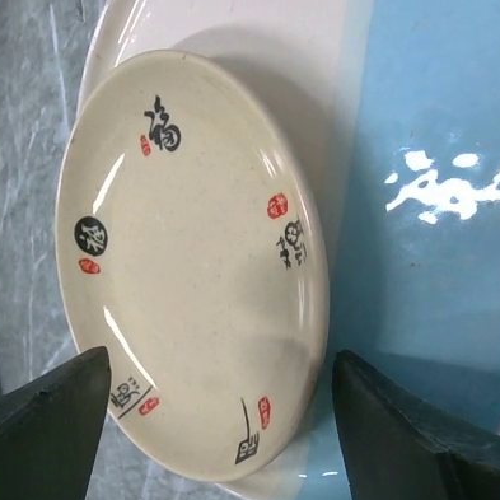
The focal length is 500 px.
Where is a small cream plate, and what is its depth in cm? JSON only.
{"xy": [191, 251], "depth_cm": 19.1}
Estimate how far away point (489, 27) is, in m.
0.11
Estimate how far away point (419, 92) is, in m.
0.12
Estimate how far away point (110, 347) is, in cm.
22.9
